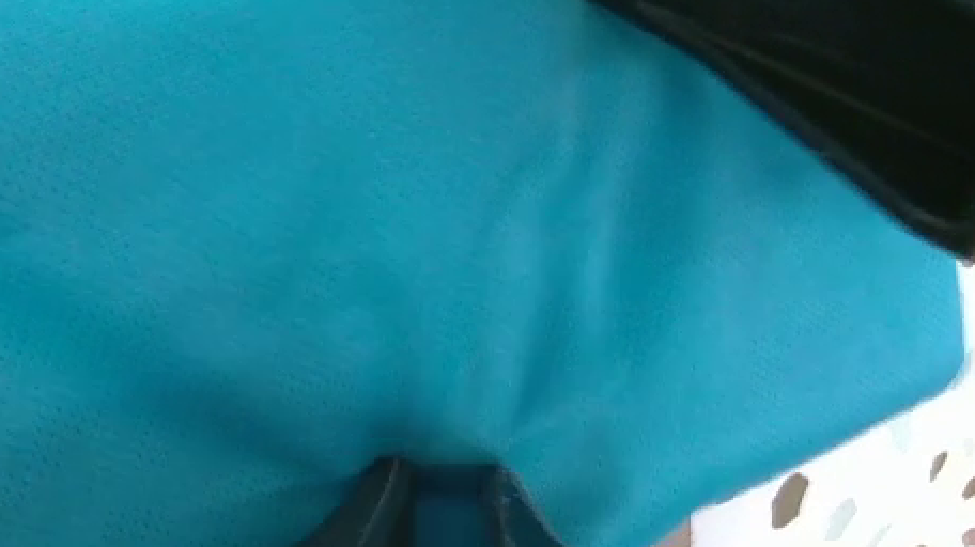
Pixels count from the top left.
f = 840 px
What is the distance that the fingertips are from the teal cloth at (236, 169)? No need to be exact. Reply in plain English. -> Straight-line range from the fingertips to the teal cloth: 6 cm.
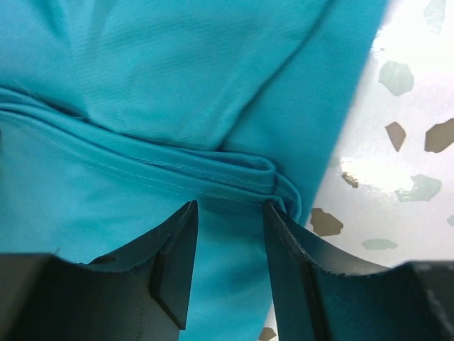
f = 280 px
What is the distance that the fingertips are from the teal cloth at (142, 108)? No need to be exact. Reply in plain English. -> Straight-line range from the fingertips to the teal cloth: 7 cm.
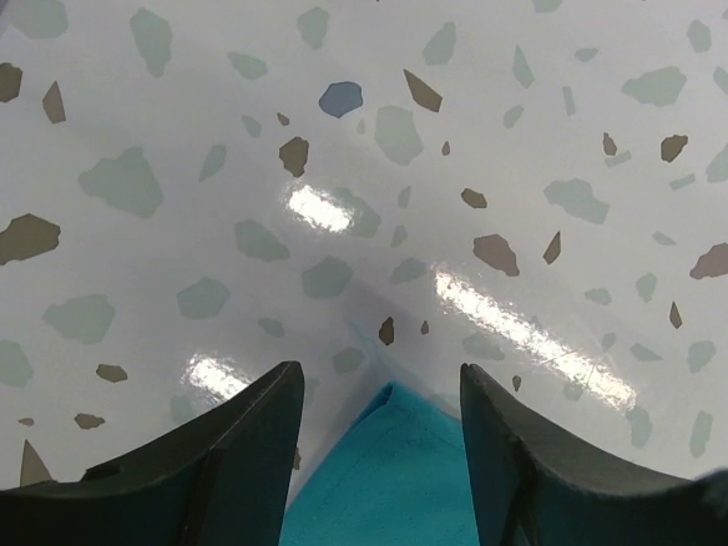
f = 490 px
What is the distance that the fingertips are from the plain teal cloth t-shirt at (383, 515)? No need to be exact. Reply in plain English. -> Straight-line range from the fingertips to the plain teal cloth t-shirt: 7 cm.
